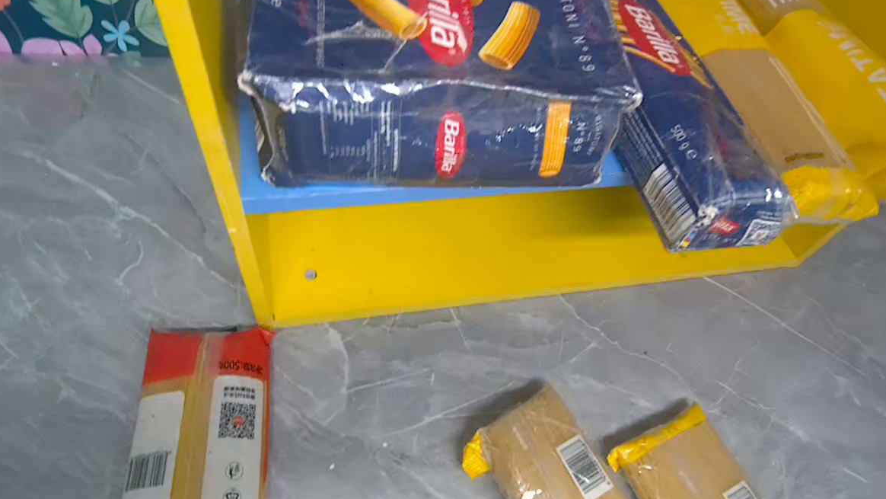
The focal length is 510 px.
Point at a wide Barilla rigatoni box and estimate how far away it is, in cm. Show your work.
Location: (436, 63)
Edge pixels: (246, 48), (631, 72)
Apparent size = sqrt((631 - 246)^2 + (72 - 48)^2) = 386 px
Real size: about 19.4 cm
Distance from the camera = focal length * real size / apparent size = 510 * 19.4 / 386 = 25.6 cm
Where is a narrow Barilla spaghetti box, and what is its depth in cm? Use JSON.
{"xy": [715, 193], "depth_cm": 27.2}
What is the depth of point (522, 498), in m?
0.33
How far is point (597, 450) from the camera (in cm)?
38.9
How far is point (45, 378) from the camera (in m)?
0.37
